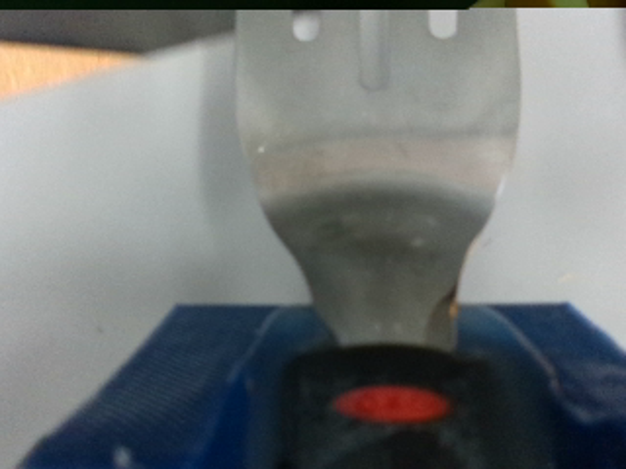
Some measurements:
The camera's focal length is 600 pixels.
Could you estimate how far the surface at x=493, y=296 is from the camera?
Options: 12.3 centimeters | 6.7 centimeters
12.3 centimeters
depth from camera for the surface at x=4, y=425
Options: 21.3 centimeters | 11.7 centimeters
11.7 centimeters
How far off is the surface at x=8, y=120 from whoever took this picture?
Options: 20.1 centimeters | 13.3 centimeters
13.3 centimeters
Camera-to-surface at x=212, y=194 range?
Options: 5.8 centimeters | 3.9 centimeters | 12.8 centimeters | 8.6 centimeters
12.8 centimeters
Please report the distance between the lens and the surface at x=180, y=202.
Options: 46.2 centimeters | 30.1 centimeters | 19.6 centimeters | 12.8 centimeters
12.8 centimeters
